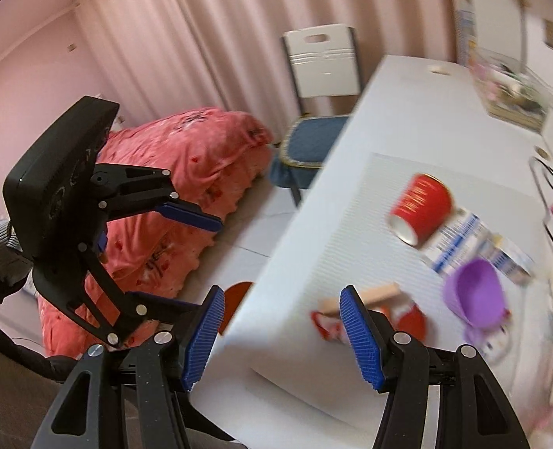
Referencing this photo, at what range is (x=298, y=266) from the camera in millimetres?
327

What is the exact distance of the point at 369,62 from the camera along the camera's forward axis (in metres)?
1.01

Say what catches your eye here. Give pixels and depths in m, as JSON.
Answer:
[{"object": "pink quilted bed", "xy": [186, 185], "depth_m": 1.060}, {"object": "blue-cushioned chair", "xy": [307, 145], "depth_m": 1.015}]

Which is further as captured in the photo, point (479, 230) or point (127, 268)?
point (127, 268)

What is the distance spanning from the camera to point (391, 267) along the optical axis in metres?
0.28

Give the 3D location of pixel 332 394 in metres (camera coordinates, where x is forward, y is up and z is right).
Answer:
(0.209, -0.184, 0.060)

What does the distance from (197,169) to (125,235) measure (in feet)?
1.51

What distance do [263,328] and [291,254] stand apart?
0.11 m

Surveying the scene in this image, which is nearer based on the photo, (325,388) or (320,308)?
(325,388)

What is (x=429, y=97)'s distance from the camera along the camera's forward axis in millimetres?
516

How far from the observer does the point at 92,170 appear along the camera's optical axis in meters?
0.13

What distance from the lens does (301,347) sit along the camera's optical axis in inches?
10.02

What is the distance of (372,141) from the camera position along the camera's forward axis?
45.1 centimetres

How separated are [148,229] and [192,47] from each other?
1270mm

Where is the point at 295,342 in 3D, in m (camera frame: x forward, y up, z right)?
(0.262, -0.139, 0.022)

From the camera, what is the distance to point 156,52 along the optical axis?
145.9cm

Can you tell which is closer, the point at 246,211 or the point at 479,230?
the point at 479,230

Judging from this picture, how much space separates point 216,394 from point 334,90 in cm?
125.5
